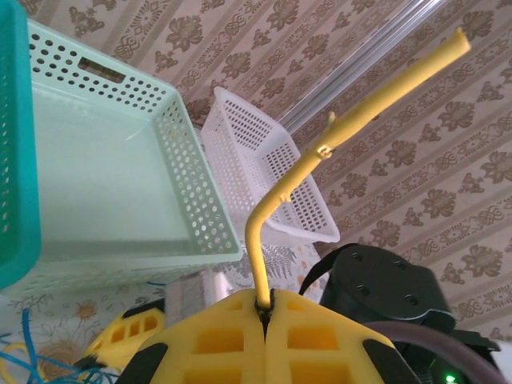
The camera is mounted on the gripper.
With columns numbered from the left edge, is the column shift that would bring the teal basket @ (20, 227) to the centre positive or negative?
positive
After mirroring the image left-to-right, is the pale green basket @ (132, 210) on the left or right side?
right
